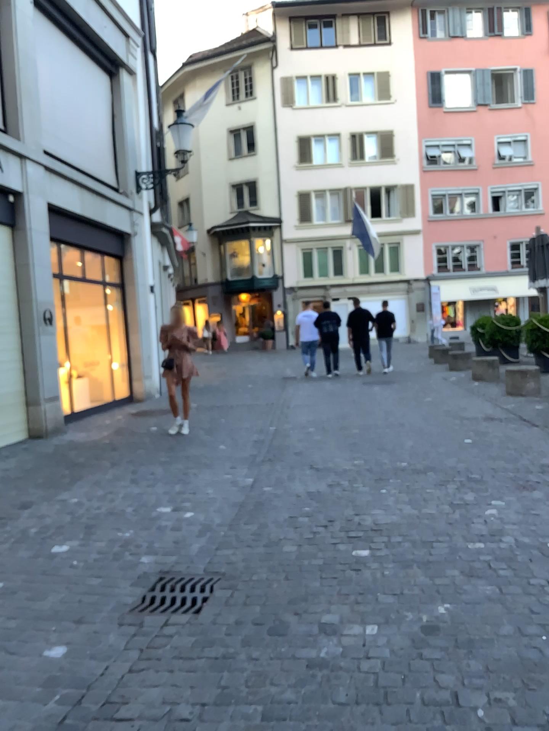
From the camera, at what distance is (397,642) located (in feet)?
8.12

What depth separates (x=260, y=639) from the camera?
102 inches

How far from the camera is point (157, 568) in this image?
3.49 meters

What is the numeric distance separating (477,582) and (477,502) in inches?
50.7

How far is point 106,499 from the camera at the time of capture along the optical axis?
484 cm

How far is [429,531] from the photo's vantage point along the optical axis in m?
3.73

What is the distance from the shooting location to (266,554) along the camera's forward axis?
3.58 meters

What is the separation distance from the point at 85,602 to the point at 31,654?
1.59ft

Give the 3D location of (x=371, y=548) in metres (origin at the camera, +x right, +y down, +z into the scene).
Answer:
(0.57, 1.10, 3.53)

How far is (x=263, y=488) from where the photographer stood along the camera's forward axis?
4.92 m

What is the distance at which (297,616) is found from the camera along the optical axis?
2.76 metres

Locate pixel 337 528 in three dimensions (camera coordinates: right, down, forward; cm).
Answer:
(41, 109, 391)

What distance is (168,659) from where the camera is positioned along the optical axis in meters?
2.49

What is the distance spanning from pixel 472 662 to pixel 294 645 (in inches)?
27.2

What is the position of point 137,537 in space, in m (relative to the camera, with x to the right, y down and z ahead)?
(-0.89, 1.17, 4.01)
